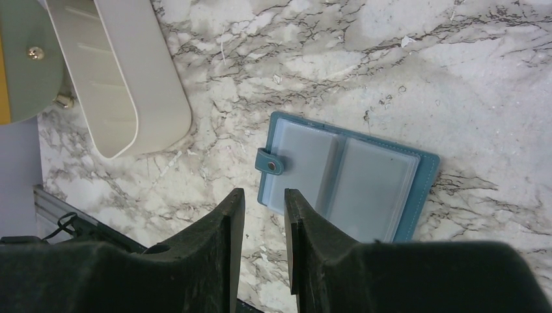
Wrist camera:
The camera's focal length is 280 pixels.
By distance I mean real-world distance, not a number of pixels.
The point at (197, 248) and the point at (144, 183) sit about 41 centimetres from each other.
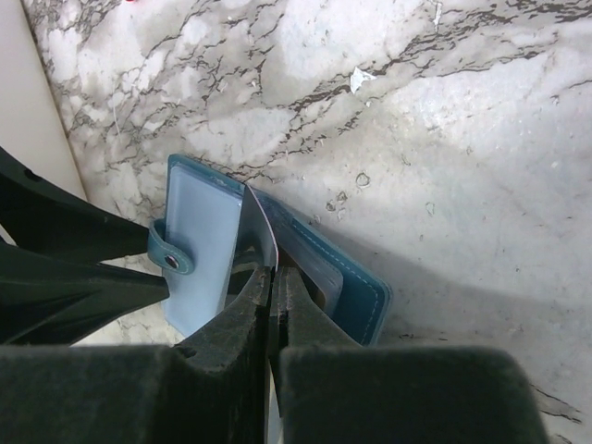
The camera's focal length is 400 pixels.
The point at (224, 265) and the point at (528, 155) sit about 14 centimetres from each other.
